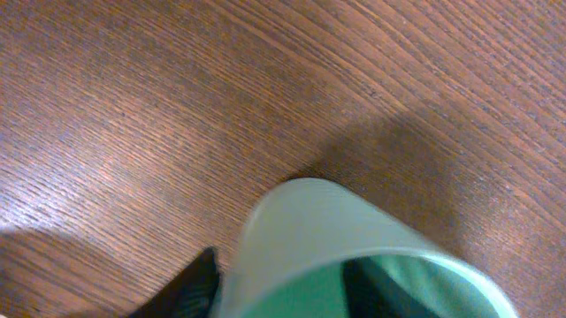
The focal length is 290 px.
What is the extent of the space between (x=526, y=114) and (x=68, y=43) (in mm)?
219

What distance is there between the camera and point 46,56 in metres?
0.123

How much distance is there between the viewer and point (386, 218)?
0.459 feet

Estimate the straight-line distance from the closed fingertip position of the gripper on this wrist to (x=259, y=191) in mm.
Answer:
53

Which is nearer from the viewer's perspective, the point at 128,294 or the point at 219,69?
the point at 219,69

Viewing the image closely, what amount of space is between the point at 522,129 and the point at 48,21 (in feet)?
0.746

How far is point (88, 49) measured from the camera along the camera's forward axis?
0.406 ft

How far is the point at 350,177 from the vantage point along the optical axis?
145 millimetres

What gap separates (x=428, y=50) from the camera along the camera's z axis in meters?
0.133

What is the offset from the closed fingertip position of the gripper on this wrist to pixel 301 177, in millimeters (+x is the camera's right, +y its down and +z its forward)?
(9, -25, 48)

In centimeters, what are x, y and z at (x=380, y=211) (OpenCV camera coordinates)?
(5.0, 2.7, 15.0)

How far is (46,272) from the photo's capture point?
0.146 meters

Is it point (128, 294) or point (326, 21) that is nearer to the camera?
point (326, 21)

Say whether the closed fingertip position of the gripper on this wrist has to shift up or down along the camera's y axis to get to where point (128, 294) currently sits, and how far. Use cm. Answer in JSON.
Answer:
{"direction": "down", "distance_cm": 3.8}

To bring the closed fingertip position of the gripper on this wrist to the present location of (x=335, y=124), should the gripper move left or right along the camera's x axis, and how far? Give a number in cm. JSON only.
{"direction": "right", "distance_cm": 2.6}

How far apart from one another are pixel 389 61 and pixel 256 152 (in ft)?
0.248

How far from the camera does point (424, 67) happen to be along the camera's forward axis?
0.443 ft

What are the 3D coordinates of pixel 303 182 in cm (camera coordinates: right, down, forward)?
(1.0, 1.1, 14.0)

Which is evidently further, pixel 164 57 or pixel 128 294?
pixel 128 294

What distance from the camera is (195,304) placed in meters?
0.069

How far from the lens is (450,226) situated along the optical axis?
155 millimetres

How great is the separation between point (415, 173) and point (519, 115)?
0.060 metres

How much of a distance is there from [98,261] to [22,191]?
4.9 centimetres

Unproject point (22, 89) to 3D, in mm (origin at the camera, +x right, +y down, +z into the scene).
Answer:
(-116, -31, 126)

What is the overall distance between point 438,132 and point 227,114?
0.341ft
